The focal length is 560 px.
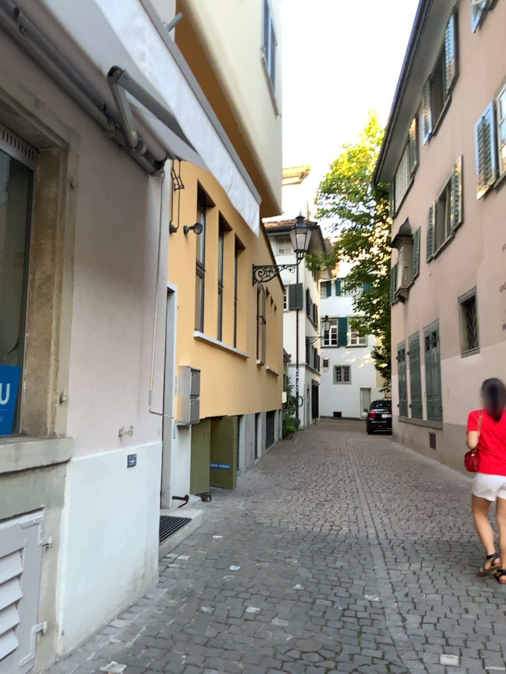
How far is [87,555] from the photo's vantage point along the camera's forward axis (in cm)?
304

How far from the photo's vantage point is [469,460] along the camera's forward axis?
4.25m

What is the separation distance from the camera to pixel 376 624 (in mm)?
3488

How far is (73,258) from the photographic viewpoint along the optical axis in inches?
116

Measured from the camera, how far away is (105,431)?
3311mm

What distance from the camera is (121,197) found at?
11.8ft

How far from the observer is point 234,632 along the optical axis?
3.25 metres

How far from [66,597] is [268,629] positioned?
123 cm

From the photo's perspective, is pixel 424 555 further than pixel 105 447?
Yes

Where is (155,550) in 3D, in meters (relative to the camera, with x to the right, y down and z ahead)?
(-0.71, 1.63, 4.12)

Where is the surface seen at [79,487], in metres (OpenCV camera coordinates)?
(-0.92, 0.83, 2.96)

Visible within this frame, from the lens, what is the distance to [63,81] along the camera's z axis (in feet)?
9.36

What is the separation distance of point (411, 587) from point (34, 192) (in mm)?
3735

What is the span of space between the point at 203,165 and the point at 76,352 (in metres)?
1.21

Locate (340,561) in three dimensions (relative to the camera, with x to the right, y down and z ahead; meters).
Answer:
(0.75, 1.96, 4.73)

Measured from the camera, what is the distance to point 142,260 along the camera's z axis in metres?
3.88

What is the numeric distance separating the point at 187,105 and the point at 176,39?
243 mm

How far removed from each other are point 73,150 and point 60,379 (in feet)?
4.03

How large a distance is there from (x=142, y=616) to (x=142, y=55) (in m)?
3.04
